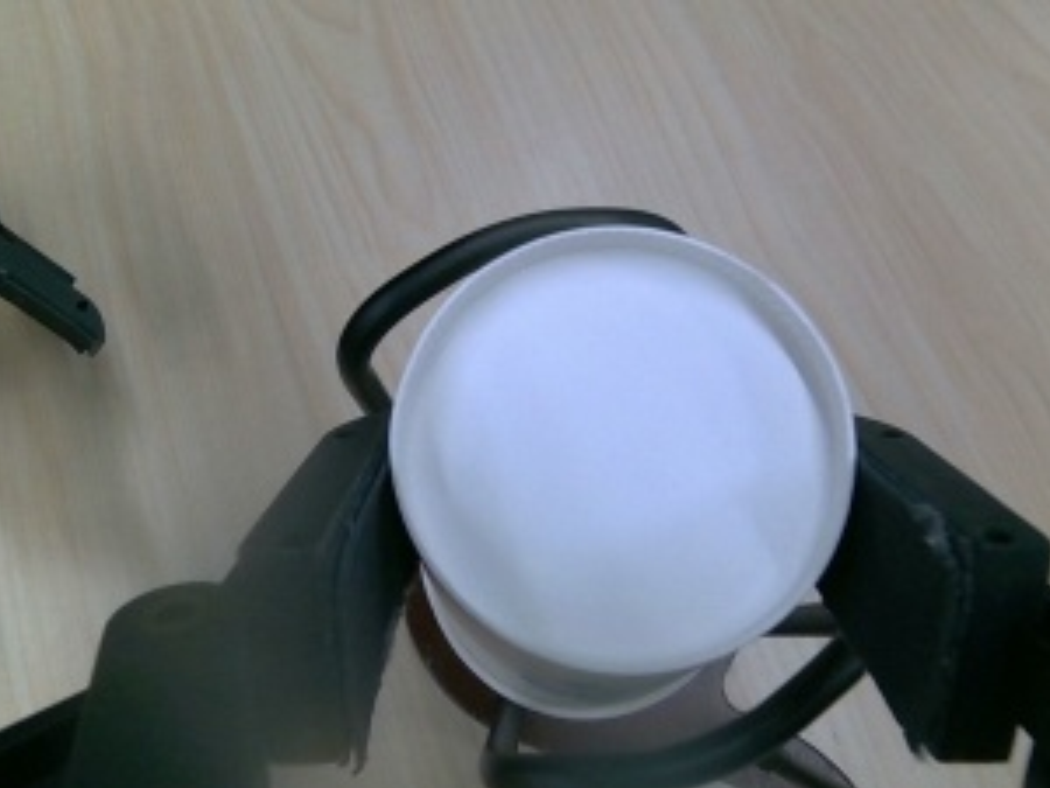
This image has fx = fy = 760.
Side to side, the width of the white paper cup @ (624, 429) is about 0.05 meters.
